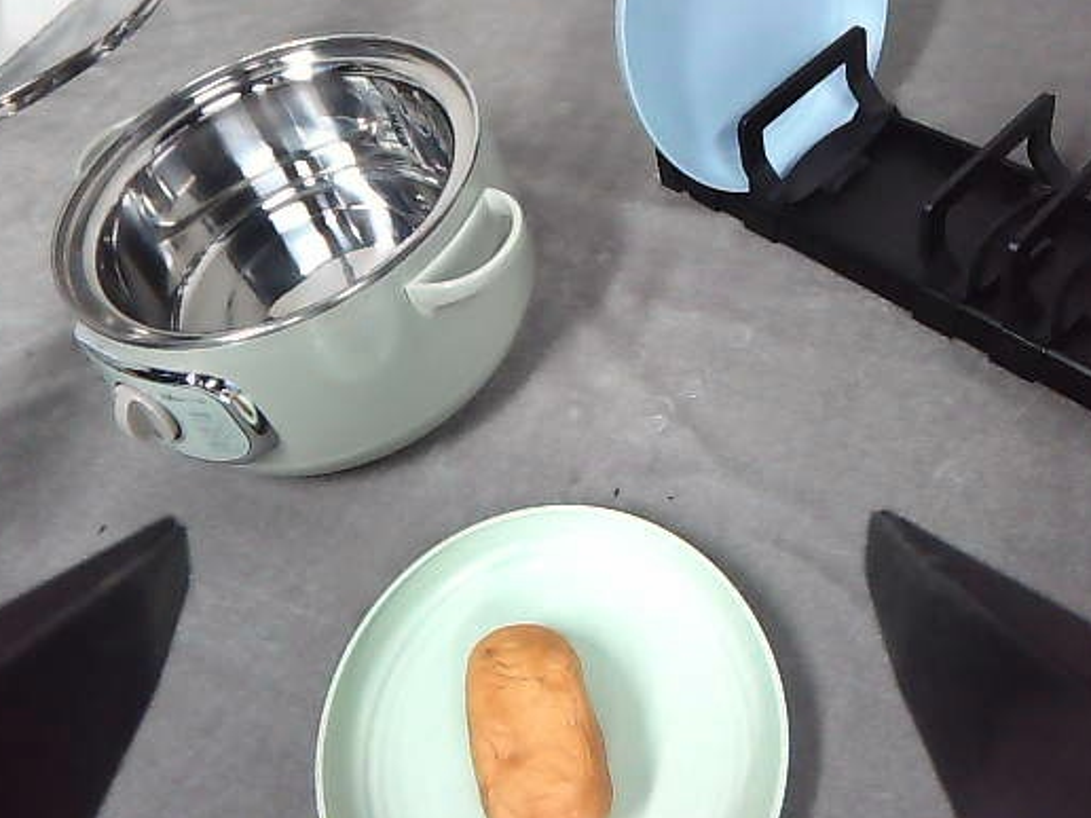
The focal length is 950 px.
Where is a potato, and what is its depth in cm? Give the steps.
Position in the image: (540, 761)
Edge pixels: (469, 739), (594, 719)
Size in the image = sqrt((594 - 469)**2 + (739 - 719)**2) = 127 px
Physical size ~ 5.0 cm
Depth = focal length * physical size / size in the image = 950 * 5.0 / 127 = 37.4 cm
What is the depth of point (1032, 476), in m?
0.446
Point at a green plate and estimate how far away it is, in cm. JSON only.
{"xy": [681, 668], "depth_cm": 42.2}
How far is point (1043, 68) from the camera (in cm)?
61.2
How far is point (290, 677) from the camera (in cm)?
46.9
